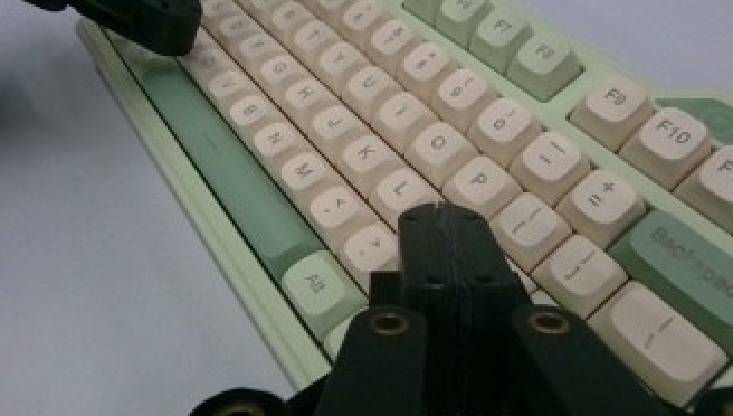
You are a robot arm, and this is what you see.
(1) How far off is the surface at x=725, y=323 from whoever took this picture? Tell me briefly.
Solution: Somewhere near 10.6 centimeters.
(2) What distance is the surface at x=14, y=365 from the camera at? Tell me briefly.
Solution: Looks like 17.9 centimeters.
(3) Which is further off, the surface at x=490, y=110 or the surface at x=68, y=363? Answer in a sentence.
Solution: It's the surface at x=68, y=363.
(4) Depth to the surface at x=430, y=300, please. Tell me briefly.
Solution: Around 7.5 centimeters.
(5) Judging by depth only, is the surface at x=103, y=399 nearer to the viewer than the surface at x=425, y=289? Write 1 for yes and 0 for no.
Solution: 0
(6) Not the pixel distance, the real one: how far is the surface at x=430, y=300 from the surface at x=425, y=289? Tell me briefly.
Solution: Just about 0.2 centimeters.
